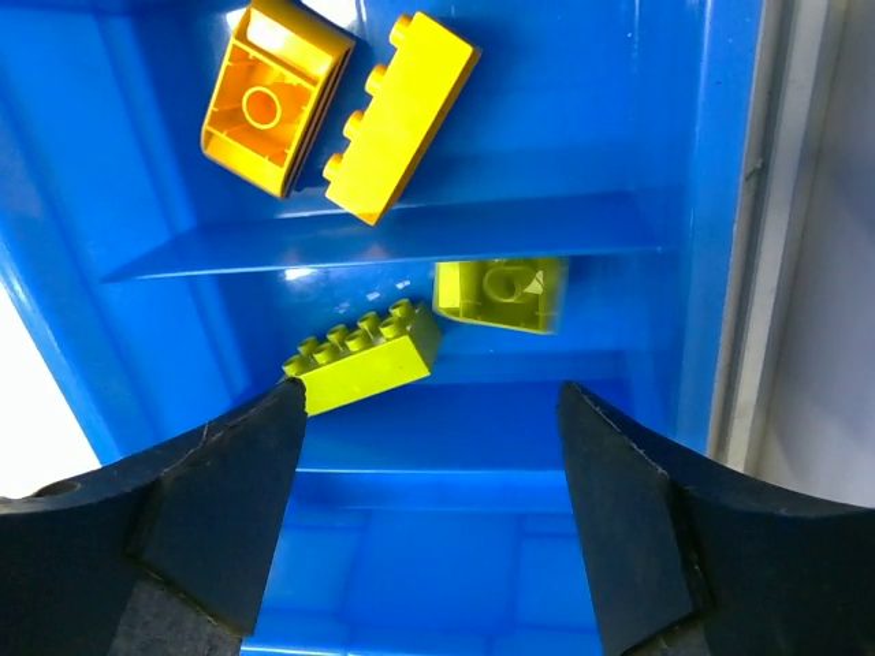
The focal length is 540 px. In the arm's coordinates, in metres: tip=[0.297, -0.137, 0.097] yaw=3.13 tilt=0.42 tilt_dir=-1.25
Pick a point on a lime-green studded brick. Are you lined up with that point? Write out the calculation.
Lime-green studded brick: at (387, 354)
Spot straight below the gripper: (457, 309)
Offset right in the picture: about -0.027 m
Offset up in the picture: about -0.019 m
Picture right, in the arm's axes = (cos(yaw), sin(yaw)) = (cos(3.13), sin(3.13)) = (-1.000, 0.012)
Picture up, in the arm's axes = (-sin(yaw), cos(yaw)) = (-0.012, -1.000)
Move = offset right * picture right + offset up * picture up = -0.027 * (-1.000, 0.012) + (-0.019) * (-0.012, -1.000) = (0.027, 0.019) m
New position = tip + move = (0.297, -0.137) + (0.027, 0.019) = (0.324, -0.118) m
Length of the move = sqrt(0.027^2 + 0.019^2) = 0.033 m
Lined up (within 0.02 m)? 0.033 >= 0.02, so no
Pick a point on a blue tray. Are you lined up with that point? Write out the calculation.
Blue tray: at (451, 484)
Spot straight below the gripper: (457, 309)
Offset right in the picture: about -0.007 m
Offset up in the picture: about -0.115 m
Picture right, in the arm's axes = (cos(yaw), sin(yaw)) = (cos(3.13), sin(3.13)) = (-1.000, 0.012)
Picture up, in the arm's axes = (-sin(yaw), cos(yaw)) = (-0.012, -1.000)
Move = offset right * picture right + offset up * picture up = -0.007 * (-1.000, 0.012) + (-0.115) * (-0.012, -1.000) = (0.008, 0.115) m
New position = tip + move = (0.297, -0.137) + (0.008, 0.115) = (0.305, -0.022) m
Length of the move = sqrt(0.008^2 + 0.115^2) = 0.115 m
Lined up (within 0.02 m)? 0.115 >= 0.02, so no
